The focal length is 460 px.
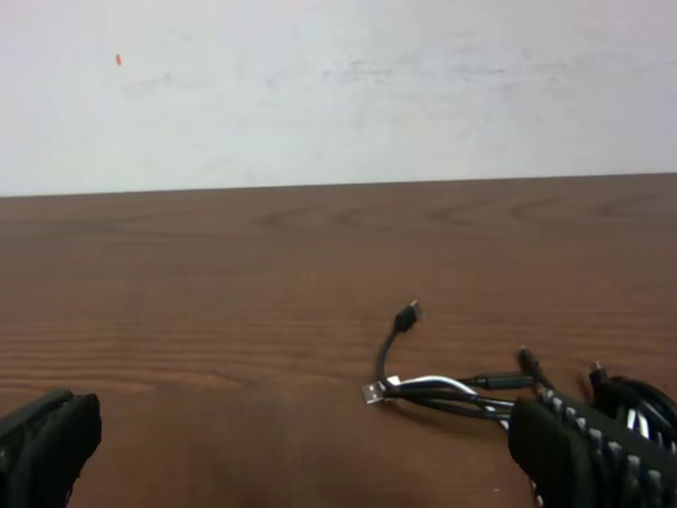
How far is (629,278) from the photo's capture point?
17.02 inches

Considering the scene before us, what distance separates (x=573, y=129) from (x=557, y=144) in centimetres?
2.5

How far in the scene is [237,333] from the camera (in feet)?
1.180

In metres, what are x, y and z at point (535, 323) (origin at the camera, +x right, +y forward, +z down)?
(0.156, 0.376, 0.056)

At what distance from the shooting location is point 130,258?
0.454 meters

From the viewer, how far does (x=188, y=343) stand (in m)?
0.349

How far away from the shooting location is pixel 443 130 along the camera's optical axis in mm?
588

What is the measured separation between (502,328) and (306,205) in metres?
0.280

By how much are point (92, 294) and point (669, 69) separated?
697 mm

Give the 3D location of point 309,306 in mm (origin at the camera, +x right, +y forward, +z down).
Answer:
(-25, 391, 45)

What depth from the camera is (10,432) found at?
68 mm

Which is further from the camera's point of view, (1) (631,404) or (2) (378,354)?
(2) (378,354)

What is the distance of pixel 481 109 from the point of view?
578 mm

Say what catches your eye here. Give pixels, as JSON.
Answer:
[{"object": "white cable", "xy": [426, 381]}, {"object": "black cable", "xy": [406, 318]}]

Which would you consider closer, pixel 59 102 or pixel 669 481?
pixel 669 481

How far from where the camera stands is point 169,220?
0.524 meters

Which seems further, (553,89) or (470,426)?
(553,89)

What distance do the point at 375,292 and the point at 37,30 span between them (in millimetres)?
476
